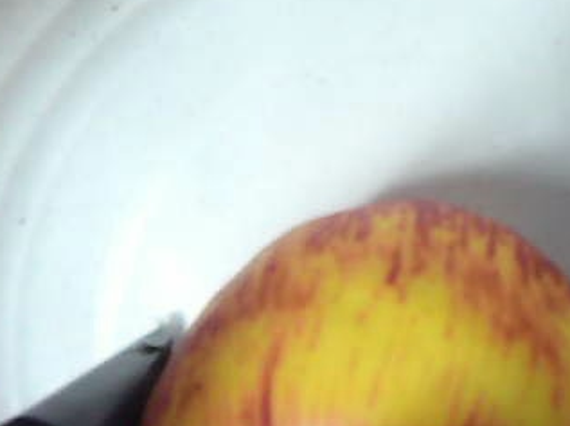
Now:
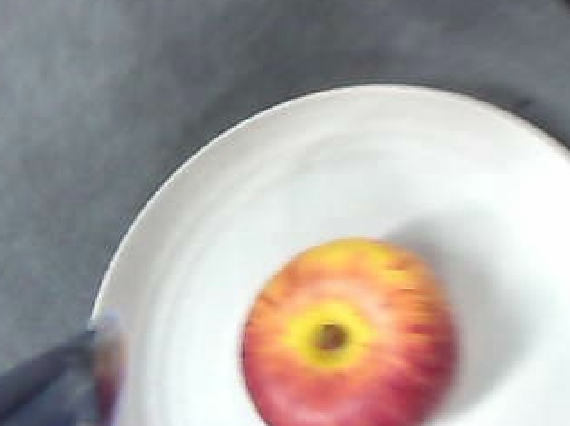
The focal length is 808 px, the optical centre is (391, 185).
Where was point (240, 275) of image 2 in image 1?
[116, 187]
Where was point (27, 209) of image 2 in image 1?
out of view
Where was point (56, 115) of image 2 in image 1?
out of view
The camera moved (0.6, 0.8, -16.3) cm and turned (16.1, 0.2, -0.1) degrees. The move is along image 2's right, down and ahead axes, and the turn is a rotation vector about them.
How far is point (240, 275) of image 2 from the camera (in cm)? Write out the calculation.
In image 1: (116, 187)
Lens distortion: small
With the camera's turn undone = (116, 187) rotated by (-16.1, -0.2, 0.1) degrees = (101, 420)
Shift in y = 420 − 275 = 145 px
Pixels from centre = 420 − 185 = 235 px
Depth = (focal length × move down − pixels from centre × move ahead) / shift = (808 × 0.8 − 235 × (-16.3)) / 145 = (646.4 − (-3830.5)) / 145 = 4476.9 / 145 = 30.9 cm
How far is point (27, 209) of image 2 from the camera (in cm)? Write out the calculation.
In image 1: out of view, so can't triangulate
Depth by eye ≈ 32.9 cm
